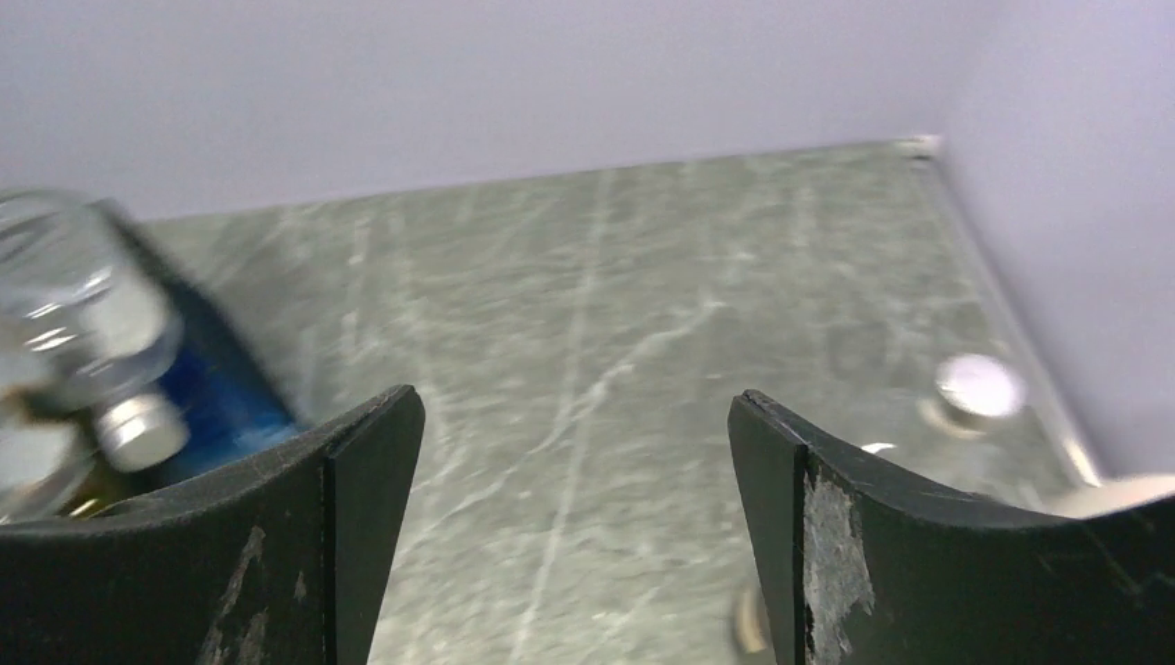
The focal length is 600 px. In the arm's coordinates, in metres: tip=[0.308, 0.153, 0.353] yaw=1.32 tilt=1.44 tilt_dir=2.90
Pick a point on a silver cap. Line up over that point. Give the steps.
Silver cap: at (140, 430)
Where the gripper would land: (618, 610)
Error right in the picture ≈ -0.272 m
Error up in the picture ≈ 0.072 m
Picture right, in the arm's axes = (cos(yaw), sin(yaw)) = (cos(1.32), sin(1.32)) = (0.248, 0.969)
Picture up, in the arm's axes = (-sin(yaw), cos(yaw)) = (-0.969, 0.248)
Move = error right × picture right + error up × picture up = -0.272 × (0.248, 0.969) + 0.072 × (-0.969, 0.248) = (-0.137, -0.246) m
Target = tip + move = (0.308, 0.153) + (-0.137, -0.246) = (0.171, -0.093) m
Length of the move = √((-0.137)² + (-0.246)²) = 0.282 m
Lined up to begin with (within 0.02 m)? 0.282 ≥ 0.02, so no
